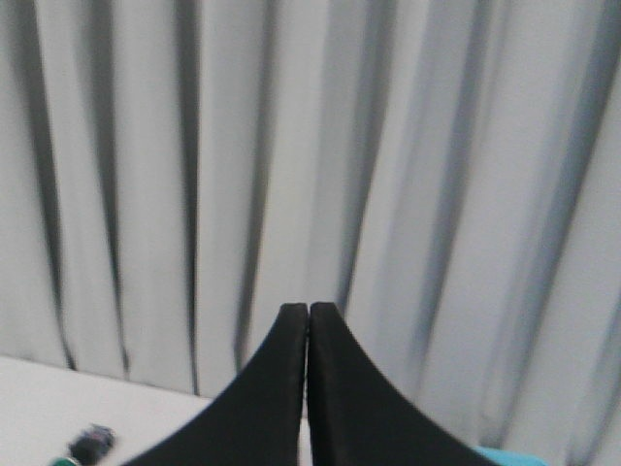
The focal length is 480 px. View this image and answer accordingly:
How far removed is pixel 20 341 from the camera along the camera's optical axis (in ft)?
2.609

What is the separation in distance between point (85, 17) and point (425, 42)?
0.398 m

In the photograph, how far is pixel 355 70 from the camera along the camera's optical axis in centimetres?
54.7

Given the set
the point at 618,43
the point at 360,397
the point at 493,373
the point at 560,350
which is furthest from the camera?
the point at 493,373

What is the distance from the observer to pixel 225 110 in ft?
1.887

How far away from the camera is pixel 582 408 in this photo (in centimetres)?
63.1

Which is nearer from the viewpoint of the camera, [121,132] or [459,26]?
[459,26]

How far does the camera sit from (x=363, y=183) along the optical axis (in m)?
0.605

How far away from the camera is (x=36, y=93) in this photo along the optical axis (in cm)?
64.8

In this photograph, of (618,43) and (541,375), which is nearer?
(618,43)

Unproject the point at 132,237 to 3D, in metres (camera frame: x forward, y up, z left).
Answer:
(0.683, -0.022, 0.249)

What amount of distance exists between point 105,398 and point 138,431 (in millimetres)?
100

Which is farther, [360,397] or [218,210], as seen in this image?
[218,210]

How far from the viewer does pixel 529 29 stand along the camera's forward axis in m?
0.489

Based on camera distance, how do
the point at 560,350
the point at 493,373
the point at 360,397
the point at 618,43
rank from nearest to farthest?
the point at 360,397 < the point at 618,43 < the point at 560,350 < the point at 493,373

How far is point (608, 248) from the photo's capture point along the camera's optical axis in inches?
20.99

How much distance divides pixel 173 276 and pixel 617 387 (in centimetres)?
60.8

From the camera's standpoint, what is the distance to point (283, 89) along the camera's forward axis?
0.563 m

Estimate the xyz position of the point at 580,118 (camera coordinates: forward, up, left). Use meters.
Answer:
(0.537, 0.114, -0.304)

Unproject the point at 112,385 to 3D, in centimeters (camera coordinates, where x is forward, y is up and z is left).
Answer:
(77.0, -26.2, 31.2)

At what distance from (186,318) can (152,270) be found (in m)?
0.091

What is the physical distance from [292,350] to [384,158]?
486mm

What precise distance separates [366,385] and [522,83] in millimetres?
508
